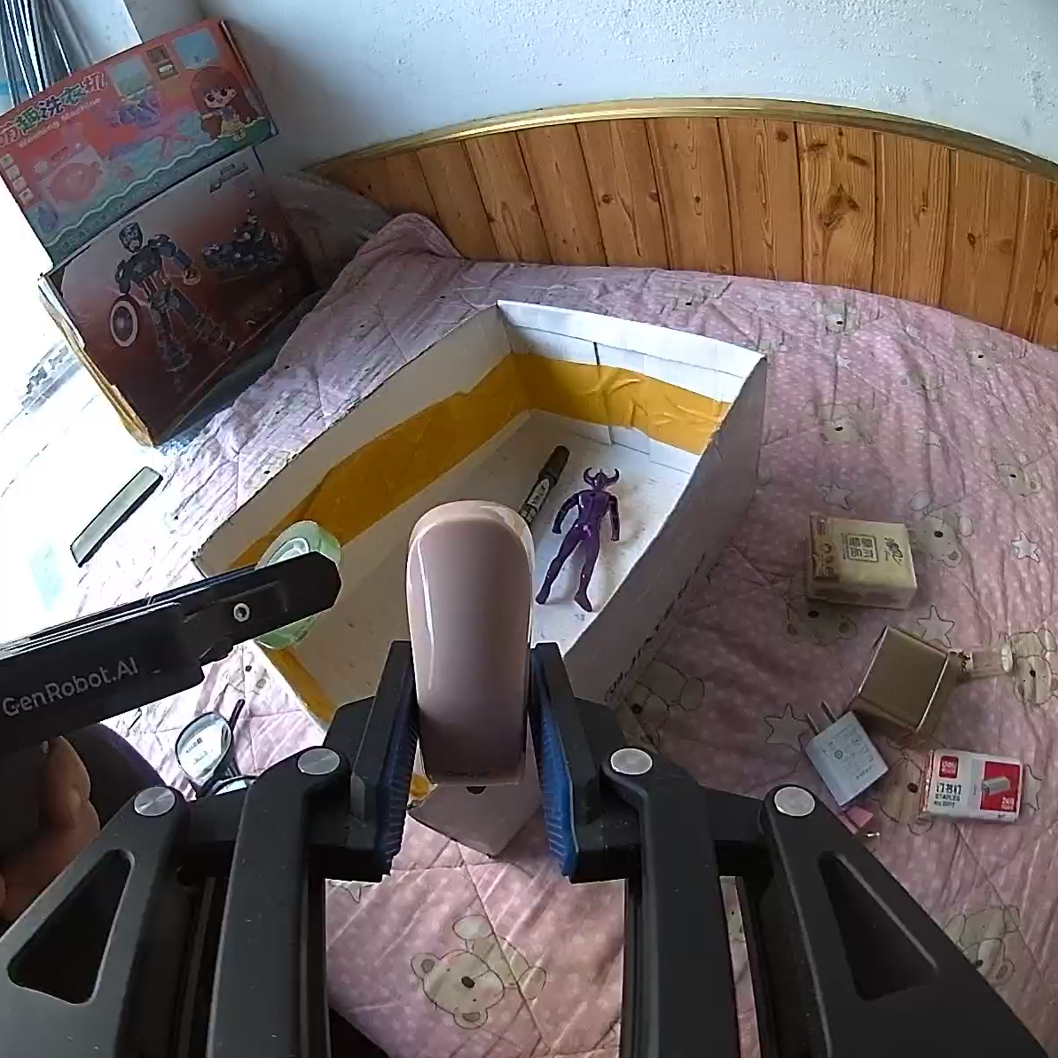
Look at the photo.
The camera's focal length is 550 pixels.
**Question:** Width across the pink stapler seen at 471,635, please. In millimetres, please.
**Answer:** Maybe 22 mm.

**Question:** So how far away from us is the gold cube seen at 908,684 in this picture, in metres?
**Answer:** The depth is 0.201 m.

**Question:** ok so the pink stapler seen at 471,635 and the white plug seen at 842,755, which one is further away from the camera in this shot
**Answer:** That's the white plug.

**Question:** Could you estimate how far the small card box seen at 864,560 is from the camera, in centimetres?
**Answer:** Somewhere near 27.6 cm.

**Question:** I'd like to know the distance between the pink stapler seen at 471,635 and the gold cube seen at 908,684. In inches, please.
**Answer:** roughly 9.9 in

